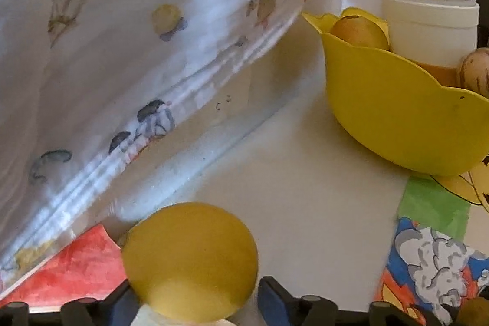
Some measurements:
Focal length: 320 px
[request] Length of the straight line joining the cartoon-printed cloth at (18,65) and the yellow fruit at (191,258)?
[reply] Between the cartoon-printed cloth at (18,65) and the yellow fruit at (191,258), the distance is 89 millimetres.
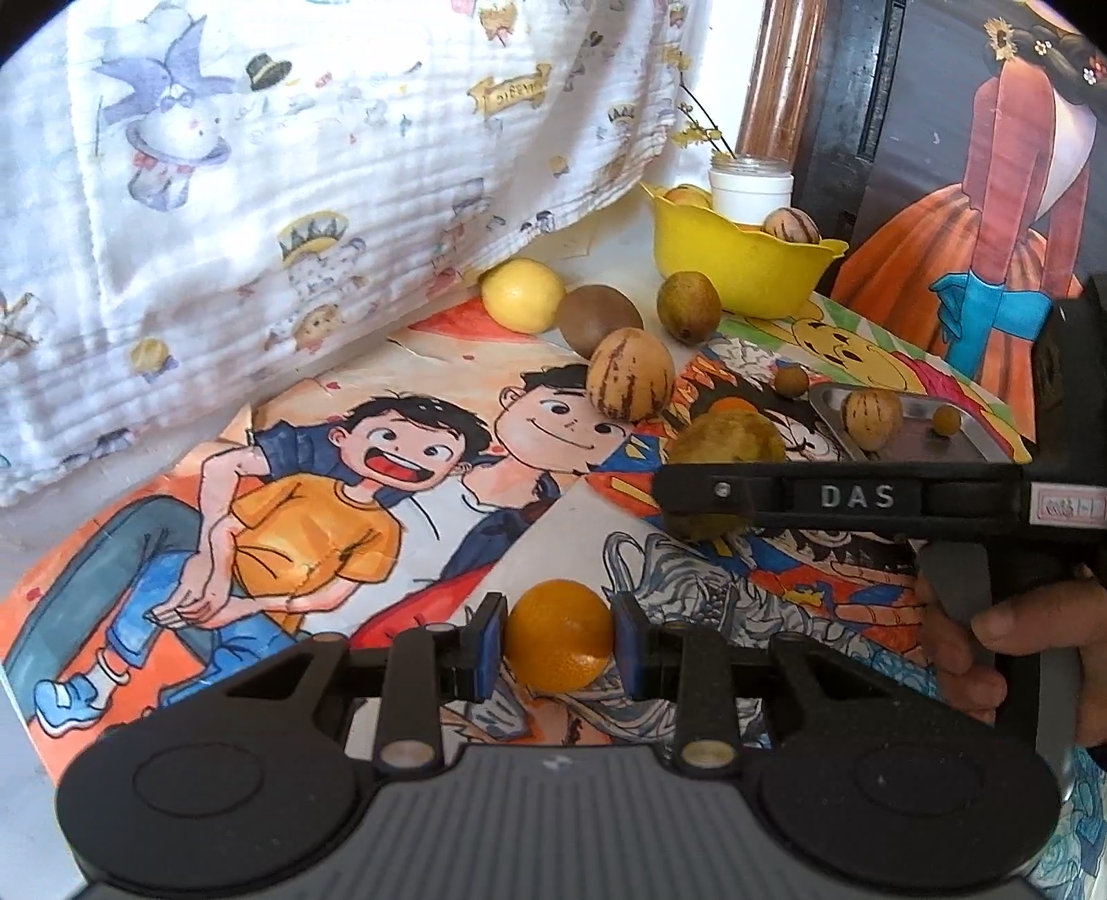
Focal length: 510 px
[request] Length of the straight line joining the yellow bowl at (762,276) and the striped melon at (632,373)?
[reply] Between the yellow bowl at (762,276) and the striped melon at (632,373), the distance is 233 millimetres.
